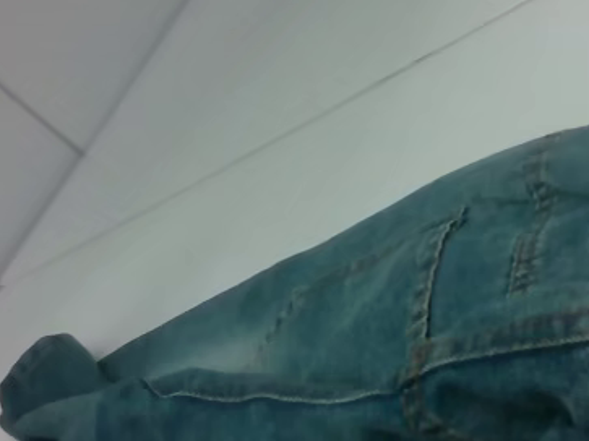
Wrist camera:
the point at column 378, row 167 z-depth ... 51.2 centimetres
real distance the point at column 377, row 219 to the point at column 132, row 205 ... 42.1 centimetres
direct distance the point at column 503, row 115–the point at column 378, row 167 ... 8.3 centimetres
d(the point at column 140, row 211, the point at column 146, row 412) ... 38.7 centimetres
depth order the point at column 377, row 219 vs the point at column 132, row 205 - farther ... the point at column 132, row 205
depth of the point at column 140, row 211 ... 79.6 centimetres
